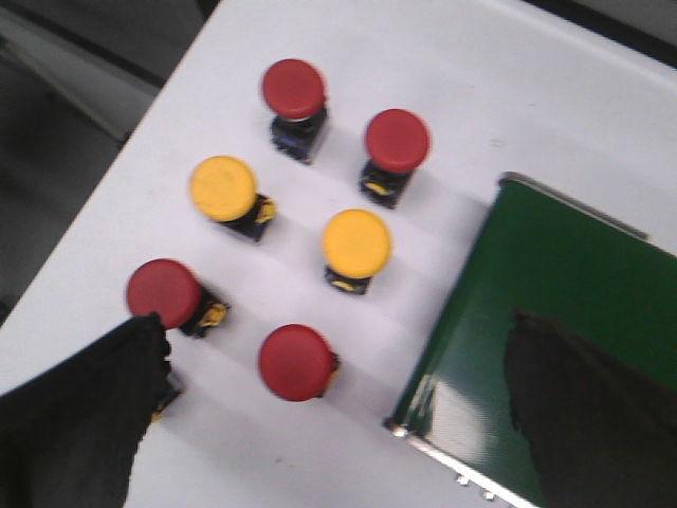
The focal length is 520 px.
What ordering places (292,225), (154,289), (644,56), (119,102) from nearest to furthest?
(154,289), (292,225), (644,56), (119,102)

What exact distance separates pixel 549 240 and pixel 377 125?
0.114 meters

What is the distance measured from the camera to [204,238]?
0.354 m

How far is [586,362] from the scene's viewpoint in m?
0.082

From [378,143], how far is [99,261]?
20.4 centimetres

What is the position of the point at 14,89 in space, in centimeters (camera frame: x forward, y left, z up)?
(118.9, 74.0, 32.1)

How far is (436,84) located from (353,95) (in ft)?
0.201

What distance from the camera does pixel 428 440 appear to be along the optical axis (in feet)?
0.845

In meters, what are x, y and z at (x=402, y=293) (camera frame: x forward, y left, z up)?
(0.344, -0.042, -0.042)

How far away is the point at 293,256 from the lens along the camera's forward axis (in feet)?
1.154

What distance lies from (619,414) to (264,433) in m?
0.283

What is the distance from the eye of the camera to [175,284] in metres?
0.272

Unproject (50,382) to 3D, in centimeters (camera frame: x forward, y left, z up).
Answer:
(7.4, 4.1, -2.2)

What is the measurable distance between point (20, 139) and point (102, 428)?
1292mm

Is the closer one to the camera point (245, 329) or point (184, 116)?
point (245, 329)

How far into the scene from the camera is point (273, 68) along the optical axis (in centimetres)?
30.2

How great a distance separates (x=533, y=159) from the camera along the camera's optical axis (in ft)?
1.202

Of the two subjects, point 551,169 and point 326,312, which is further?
point 551,169

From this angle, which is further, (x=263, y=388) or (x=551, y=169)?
(x=551, y=169)

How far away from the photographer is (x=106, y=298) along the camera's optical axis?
0.344 metres

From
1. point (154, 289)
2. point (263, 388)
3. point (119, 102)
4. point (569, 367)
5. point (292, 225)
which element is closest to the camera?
point (569, 367)

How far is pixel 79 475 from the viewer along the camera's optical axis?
75 mm

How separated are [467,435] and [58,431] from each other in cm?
22.8
